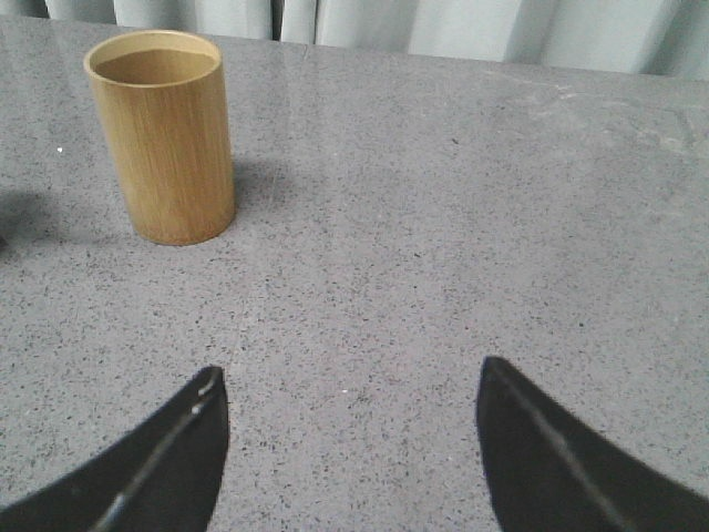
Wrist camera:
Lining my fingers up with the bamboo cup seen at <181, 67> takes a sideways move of 122 mm to the left.
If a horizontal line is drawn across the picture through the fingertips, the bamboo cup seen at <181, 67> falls above it.
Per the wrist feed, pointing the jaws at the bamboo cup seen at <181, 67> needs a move up.
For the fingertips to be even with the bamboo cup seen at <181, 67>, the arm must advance 300 mm.
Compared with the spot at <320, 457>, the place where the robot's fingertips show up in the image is higher.
